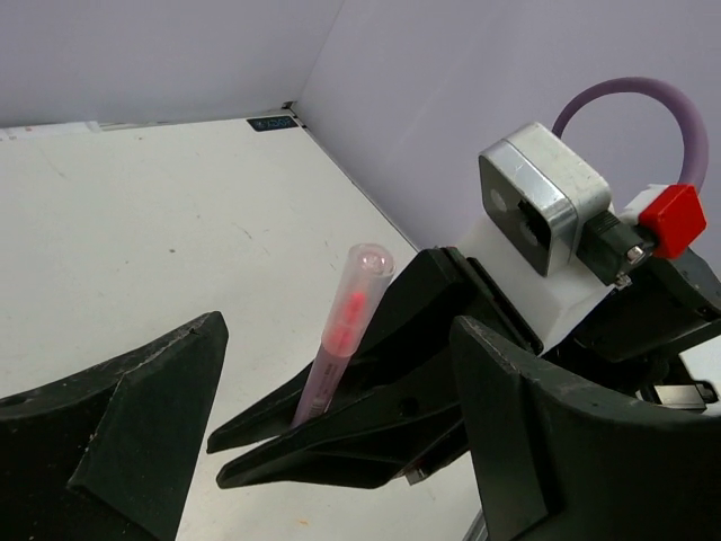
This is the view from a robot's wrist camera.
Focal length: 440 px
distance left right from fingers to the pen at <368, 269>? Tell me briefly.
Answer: About 10 millimetres to the right, I think.
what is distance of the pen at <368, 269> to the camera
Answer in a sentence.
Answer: The depth is 116 millimetres.
